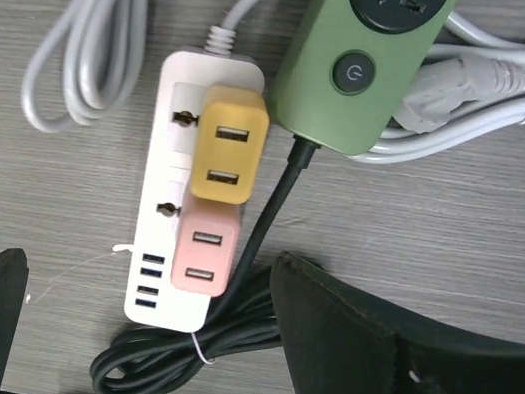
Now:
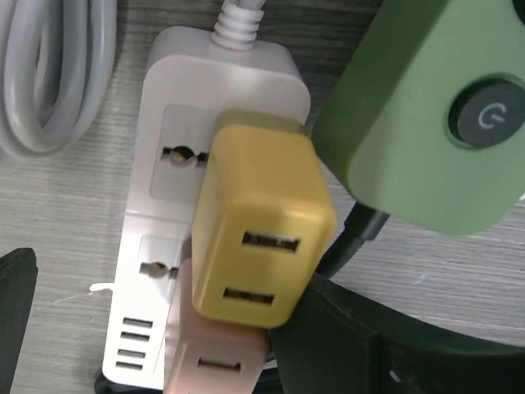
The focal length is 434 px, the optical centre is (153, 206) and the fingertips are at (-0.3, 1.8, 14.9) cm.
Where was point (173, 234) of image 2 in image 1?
[179, 178]
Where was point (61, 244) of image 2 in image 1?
[94, 208]
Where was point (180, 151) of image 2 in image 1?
[184, 115]
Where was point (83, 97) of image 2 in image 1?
[123, 79]
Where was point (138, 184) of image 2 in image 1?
[156, 142]
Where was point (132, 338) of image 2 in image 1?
[149, 275]
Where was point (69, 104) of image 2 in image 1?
[113, 85]
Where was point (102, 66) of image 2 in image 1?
[135, 64]
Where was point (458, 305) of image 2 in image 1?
[401, 269]
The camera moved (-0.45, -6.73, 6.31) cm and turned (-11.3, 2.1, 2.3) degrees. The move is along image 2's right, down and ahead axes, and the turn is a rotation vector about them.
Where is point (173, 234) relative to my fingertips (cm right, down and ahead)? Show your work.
In image 1: (179, 178)
Lens distortion: small
With the camera's turn undone = (179, 178) rotated by (11.3, -2.1, -2.3) degrees = (161, 89)
Disparity in y = 89 - 234 = -145 px
Pixels from centre = 89 - 206 = -117 px
Depth = (focal length · move down - pixels from centre · move ahead) / disparity = (434 · (-6.73) - (-117) · 6.31) / (-145) = (-2920.82 - (-738.27)) / (-145) = -2182.55 / (-145) = 15.1 cm
Right of the camera = (x - centre x) · depth / focal length = (173 - 153) · 15.1 / 434 = 0.7 cm
Down from the camera = (y - centre y) · depth / focal length = (234 - 206) · 15.1 / 434 = 1.0 cm
From the fingertips = (right, down, depth) - fingertips = (0.7, 1.0, 15.1) - (-0.3, 1.8, 14.9) = (1.0, -0.8, 0.2) cm
Between the fingers? maybe
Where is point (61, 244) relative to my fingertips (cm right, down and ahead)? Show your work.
In image 1: (94, 208)
Lens distortion: small
With the camera's turn undone = (94, 208) rotated by (11.3, -2.1, -2.3) degrees = (75, 124)
Disparity in y = 124 - 244 = -120 px
Pixels from centre = 124 - 206 = -82 px
Depth = (focal length · move down - pixels from centre · move ahead) / disparity = (434 · (-6.73) - (-82) · 6.31) / (-120) = (-2920.82 - (-517.42)) / (-120) = -2403.4 / (-120) = 20.0 cm
Right of the camera = (x - centre x) · depth / focal length = (61 - 153) · 20.0 / 434 = -4.2 cm
Down from the camera = (y - centre y) · depth / focal length = (244 - 206) · 20.0 / 434 = 1.8 cm
From the fingertips = (right, down, depth) - fingertips = (-4.2, 1.8, 20.0) - (-0.3, 1.8, 14.9) = (-3.9, 0.0, 5.1) cm
Between the fingers? no
